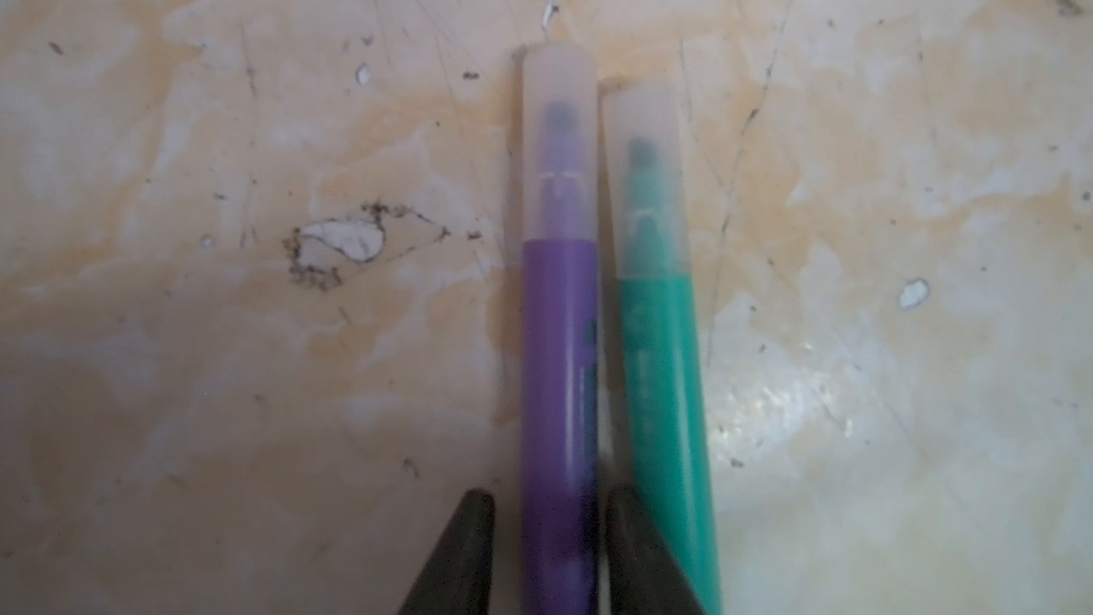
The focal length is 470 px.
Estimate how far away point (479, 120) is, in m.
0.101
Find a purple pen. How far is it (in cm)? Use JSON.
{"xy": [556, 67], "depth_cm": 10.0}
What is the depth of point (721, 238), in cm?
10.4
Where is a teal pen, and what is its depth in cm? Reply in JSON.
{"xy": [668, 433], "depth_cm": 9.1}
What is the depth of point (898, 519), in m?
0.103
